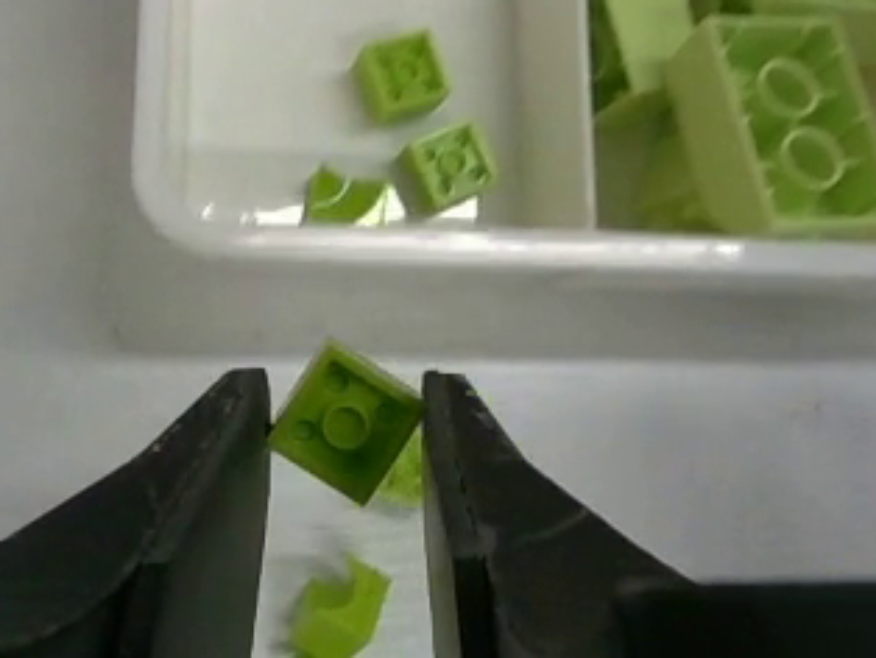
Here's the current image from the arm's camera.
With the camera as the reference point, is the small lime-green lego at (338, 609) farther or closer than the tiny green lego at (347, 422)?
farther

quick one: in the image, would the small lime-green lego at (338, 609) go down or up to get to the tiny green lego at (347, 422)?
up

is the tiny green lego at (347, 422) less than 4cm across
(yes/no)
yes

